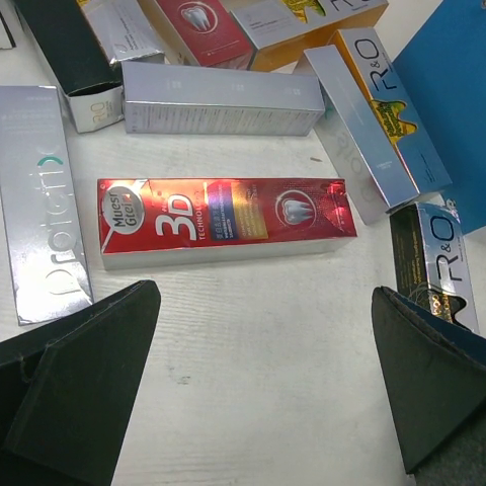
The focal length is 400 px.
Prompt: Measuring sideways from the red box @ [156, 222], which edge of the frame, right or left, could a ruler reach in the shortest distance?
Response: left

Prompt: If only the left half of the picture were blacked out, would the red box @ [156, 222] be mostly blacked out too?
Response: yes

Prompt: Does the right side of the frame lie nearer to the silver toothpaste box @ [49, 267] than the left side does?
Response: no

